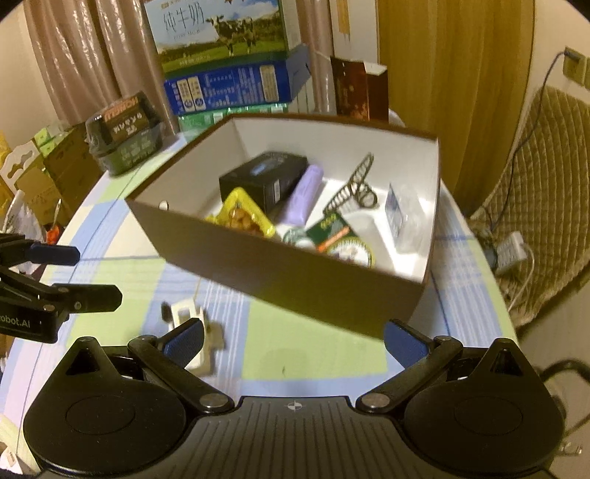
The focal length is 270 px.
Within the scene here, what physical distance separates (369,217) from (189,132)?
1.503ft

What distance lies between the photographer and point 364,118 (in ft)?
1.697

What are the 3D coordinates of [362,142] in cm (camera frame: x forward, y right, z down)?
(37.0, 10.1, -16.6)

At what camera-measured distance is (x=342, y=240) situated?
32.7 centimetres

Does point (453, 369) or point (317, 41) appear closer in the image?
point (453, 369)

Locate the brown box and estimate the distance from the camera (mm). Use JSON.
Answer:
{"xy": [295, 280], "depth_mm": 248}

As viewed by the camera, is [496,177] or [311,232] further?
[496,177]

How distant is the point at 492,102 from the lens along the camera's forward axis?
48.8cm

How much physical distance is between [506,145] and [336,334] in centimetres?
76.0

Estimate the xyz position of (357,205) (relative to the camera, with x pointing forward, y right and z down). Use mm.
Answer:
(401, 96, -76)

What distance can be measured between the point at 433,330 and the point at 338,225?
0.562 feet

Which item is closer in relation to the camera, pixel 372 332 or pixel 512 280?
pixel 372 332

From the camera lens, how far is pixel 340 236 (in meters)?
0.331

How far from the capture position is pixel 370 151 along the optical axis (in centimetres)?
37.7

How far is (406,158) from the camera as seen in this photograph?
0.358m

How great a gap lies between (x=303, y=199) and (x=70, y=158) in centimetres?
130.9

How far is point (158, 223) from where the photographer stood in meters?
0.296

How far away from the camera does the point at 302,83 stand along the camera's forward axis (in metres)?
0.536
